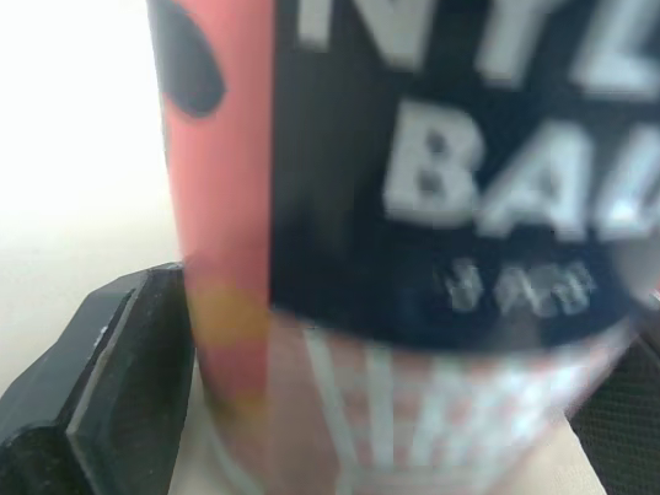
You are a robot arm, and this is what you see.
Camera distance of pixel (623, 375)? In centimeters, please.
6.9 centimeters

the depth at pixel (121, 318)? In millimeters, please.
65 millimeters

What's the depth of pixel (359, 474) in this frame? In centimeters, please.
6.4 centimeters

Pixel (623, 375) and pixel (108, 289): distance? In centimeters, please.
7.6 centimeters

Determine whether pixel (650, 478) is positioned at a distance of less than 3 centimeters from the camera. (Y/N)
N

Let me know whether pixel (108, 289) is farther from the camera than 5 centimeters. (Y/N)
Y

